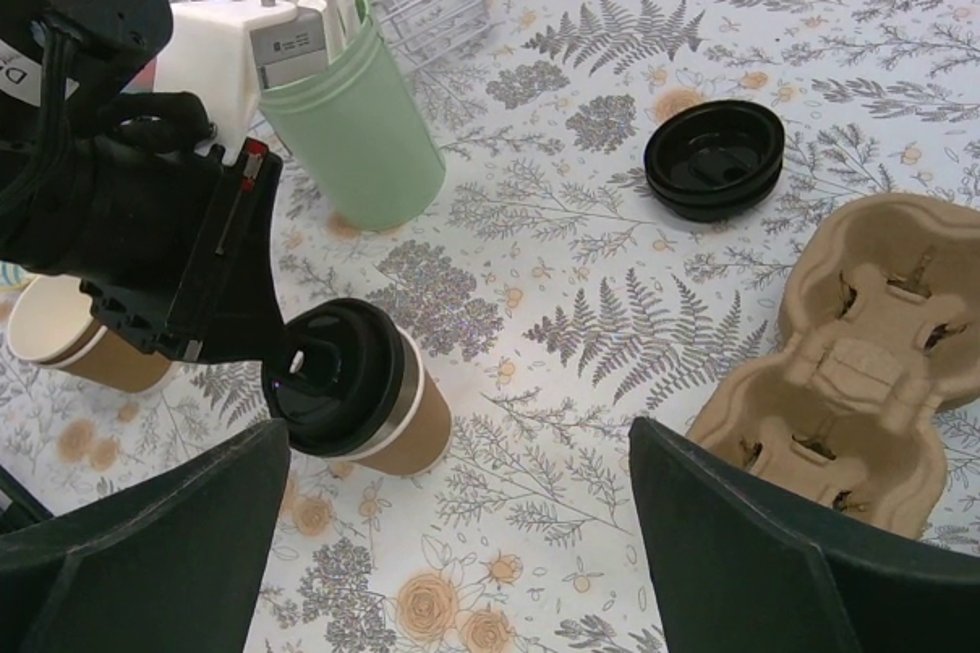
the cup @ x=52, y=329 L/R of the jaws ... left
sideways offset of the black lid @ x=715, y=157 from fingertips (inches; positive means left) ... -7
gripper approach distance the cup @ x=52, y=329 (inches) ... 9
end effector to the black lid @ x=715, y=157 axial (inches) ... 12
